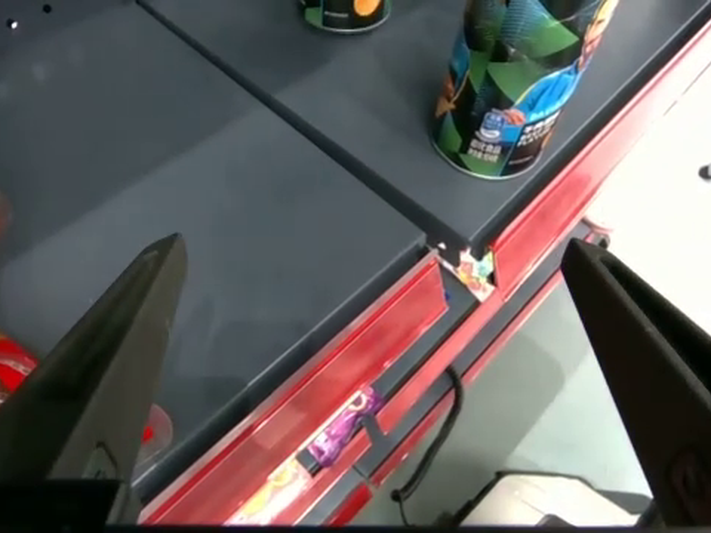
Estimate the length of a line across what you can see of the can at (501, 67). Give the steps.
True size ~ 6.2 cm
Opposite edges: (455, 46), (568, 98)
Size in pixels = sqrt((568 - 455)**2 + (98 - 46)**2) = 124 px
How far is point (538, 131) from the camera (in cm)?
25.6
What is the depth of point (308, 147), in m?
0.285
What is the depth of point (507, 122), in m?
0.248
